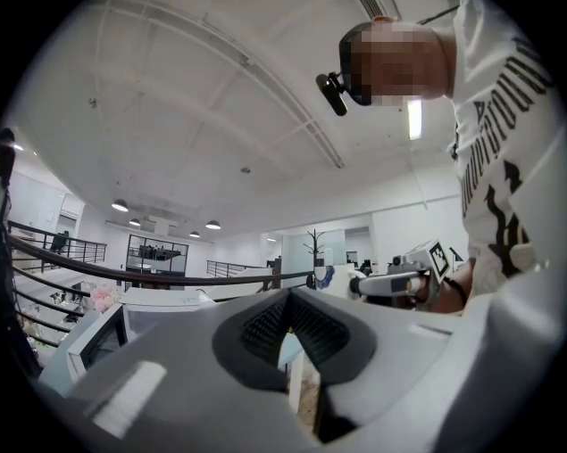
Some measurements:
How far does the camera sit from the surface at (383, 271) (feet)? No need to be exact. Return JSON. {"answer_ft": 7}
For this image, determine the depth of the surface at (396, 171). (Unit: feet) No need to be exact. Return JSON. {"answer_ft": 7}
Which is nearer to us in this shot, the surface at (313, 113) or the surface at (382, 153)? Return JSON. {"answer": "surface at (313, 113)"}
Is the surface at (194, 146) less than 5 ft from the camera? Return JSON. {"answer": false}
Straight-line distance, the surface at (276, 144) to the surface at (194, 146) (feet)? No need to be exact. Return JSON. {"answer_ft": 6}
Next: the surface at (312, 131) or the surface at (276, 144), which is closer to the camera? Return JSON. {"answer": "surface at (312, 131)"}
